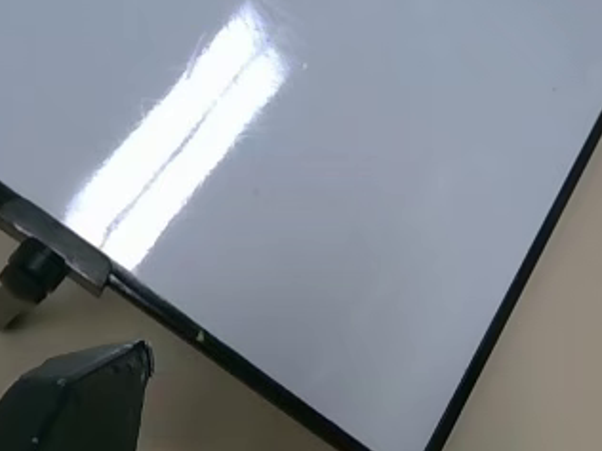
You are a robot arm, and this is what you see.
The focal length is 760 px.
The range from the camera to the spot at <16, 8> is 20.1 cm.
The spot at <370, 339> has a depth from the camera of 21.1 cm.
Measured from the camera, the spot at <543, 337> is 22.5 cm away.
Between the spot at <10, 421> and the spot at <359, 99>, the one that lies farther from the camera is the spot at <359, 99>.
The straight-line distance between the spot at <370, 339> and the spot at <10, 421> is 14.8 cm.
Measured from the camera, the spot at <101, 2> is 21.1 cm away.
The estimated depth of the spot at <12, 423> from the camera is 7.1 cm.
